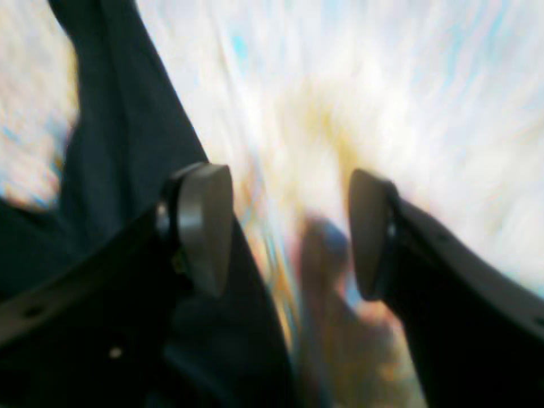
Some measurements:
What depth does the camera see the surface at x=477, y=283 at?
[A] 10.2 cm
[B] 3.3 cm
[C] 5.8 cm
C
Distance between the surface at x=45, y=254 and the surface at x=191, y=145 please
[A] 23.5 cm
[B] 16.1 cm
B
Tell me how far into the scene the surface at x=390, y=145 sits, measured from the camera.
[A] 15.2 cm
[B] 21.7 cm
A
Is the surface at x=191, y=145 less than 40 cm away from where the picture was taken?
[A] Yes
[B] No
A
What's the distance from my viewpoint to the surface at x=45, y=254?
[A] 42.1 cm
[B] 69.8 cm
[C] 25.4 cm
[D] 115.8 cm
C
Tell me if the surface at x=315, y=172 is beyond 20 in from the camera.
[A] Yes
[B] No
B
